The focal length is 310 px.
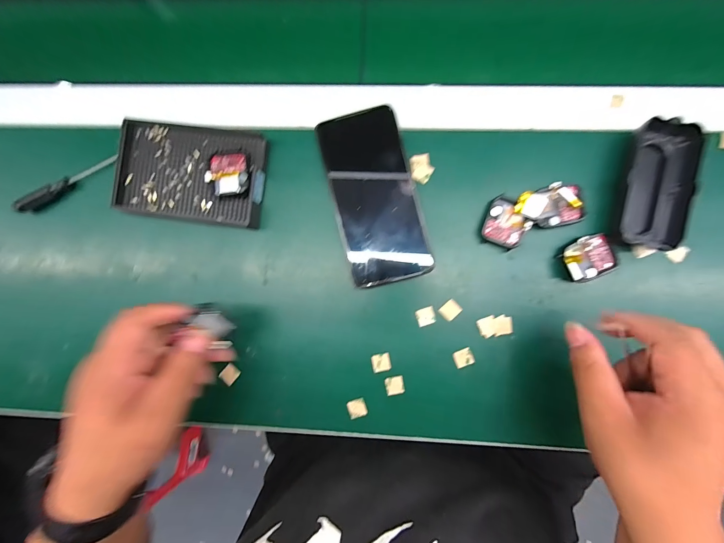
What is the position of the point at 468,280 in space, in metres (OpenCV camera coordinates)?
(0.101, 0.009, 0.295)

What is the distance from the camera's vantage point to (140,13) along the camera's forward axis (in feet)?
2.242

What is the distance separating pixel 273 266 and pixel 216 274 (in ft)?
0.204

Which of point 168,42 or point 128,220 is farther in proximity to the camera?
point 168,42

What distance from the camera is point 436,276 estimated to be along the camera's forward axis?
29.4 cm

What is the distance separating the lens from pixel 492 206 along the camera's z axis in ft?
0.943

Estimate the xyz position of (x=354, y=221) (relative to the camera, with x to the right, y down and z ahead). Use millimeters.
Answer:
(-7, -47, 289)

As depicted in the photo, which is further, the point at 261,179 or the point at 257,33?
the point at 257,33

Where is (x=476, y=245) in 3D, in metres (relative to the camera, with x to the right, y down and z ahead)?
(0.111, -0.025, 0.297)

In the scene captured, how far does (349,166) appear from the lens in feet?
0.942

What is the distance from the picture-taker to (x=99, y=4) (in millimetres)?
609

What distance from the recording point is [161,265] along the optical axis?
0.315m

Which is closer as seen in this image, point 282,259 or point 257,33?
point 282,259

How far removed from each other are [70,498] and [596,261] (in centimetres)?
43.7

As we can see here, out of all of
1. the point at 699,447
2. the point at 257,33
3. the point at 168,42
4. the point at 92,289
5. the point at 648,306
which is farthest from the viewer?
the point at 257,33

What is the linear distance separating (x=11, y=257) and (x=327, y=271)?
328mm

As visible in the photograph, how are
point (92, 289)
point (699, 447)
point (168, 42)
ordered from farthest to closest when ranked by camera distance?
1. point (168, 42)
2. point (92, 289)
3. point (699, 447)

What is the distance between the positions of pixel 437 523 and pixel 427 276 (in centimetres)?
19.6

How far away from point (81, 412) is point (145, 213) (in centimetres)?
18.5

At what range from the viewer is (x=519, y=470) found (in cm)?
34.1

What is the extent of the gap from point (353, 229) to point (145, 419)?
0.211 meters

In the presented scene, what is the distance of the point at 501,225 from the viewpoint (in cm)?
28.6

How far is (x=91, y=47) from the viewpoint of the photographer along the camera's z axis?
0.624m
